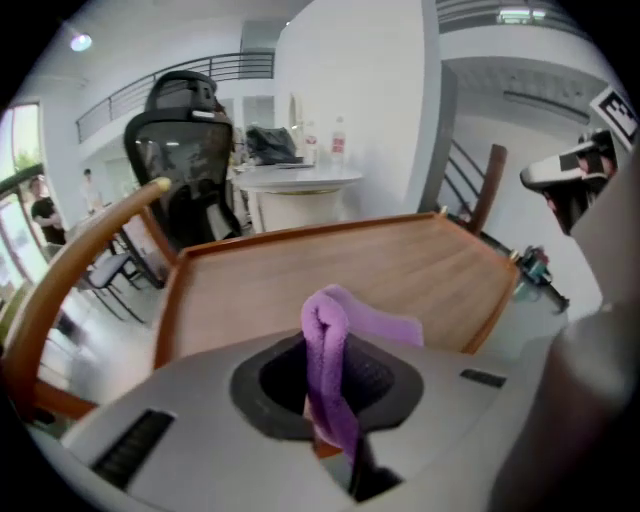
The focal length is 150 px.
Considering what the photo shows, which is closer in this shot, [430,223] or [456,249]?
[456,249]

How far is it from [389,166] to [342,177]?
306 millimetres

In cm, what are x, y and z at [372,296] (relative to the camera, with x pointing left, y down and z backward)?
(-6.2, 4.9, -17.5)

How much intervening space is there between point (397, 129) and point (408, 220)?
386 mm

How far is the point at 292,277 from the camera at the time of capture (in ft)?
0.65

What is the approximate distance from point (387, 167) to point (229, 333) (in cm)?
69.6

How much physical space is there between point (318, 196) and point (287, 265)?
25.3 centimetres

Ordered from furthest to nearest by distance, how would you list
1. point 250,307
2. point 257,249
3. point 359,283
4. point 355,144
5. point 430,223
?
point 355,144 → point 430,223 → point 257,249 → point 359,283 → point 250,307

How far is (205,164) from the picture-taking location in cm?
46.5

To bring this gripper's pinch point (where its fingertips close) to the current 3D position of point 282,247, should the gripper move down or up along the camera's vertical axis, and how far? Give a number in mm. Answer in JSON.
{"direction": "up", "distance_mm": 69}

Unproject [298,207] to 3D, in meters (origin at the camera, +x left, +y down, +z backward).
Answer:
(0.063, -0.134, -0.397)

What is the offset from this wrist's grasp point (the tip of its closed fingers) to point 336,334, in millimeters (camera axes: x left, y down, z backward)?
(0, -9, 30)

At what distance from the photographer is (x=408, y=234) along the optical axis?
11.77 inches

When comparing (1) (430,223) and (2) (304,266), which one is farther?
(1) (430,223)

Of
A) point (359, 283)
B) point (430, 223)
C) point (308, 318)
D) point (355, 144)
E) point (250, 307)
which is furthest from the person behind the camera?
point (355, 144)

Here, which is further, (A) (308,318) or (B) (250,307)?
(B) (250,307)

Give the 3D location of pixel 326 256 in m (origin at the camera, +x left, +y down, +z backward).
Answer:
(-0.007, 0.000, -0.233)

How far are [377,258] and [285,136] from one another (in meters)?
1.03

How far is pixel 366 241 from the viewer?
0.27 meters

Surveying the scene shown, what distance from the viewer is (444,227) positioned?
0.35 meters

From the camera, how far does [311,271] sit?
207mm

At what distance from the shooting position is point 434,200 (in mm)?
567

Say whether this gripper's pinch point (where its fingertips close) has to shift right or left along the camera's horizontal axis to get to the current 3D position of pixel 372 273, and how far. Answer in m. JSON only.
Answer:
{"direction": "right", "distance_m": 0.064}

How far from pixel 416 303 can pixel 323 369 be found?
0.476ft

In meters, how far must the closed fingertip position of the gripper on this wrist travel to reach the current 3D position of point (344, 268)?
0.11

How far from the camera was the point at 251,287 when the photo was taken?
0.590ft

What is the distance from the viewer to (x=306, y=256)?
0.760 feet
